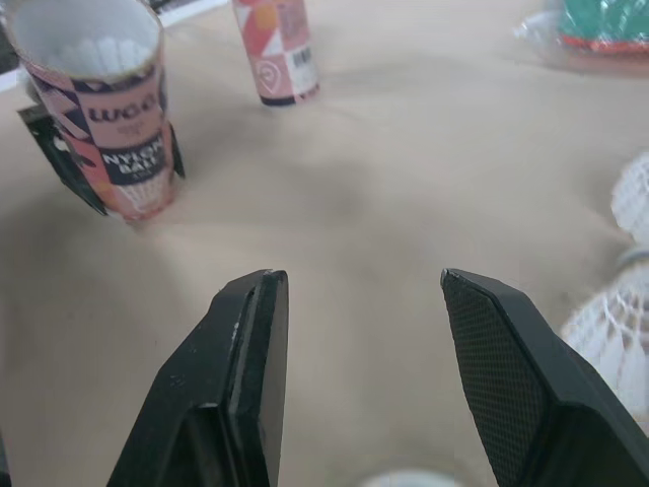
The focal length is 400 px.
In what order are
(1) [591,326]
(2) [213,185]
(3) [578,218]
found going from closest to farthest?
(1) [591,326] < (3) [578,218] < (2) [213,185]

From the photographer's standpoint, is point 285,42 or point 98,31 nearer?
point 98,31

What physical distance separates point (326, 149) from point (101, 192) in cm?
16.8

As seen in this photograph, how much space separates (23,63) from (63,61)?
0.68 inches

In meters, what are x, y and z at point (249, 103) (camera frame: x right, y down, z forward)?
(-0.078, -0.144, 0.409)

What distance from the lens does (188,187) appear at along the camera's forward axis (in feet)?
1.06

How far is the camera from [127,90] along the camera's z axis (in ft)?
0.69

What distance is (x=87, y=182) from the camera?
273mm

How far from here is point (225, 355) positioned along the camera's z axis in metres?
0.06

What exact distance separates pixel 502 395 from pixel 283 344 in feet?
0.14

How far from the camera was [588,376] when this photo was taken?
62mm

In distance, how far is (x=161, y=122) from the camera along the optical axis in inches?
9.74

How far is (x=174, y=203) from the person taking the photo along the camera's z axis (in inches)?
12.27

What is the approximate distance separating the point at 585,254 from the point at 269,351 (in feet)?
0.67

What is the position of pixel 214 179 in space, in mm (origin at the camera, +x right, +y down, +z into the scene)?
(-91, -53, 325)

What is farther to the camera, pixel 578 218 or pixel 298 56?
pixel 298 56

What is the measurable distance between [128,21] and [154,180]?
3.98 inches

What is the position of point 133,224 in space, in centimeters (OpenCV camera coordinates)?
(-14.6, -1.4, 30.2)

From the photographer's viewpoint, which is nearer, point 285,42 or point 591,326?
point 591,326

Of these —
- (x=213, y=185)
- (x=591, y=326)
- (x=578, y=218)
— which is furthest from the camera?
(x=213, y=185)

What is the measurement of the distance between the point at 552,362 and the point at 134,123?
238mm

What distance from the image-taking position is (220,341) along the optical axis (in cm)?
6.5

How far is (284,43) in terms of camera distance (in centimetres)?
35.9
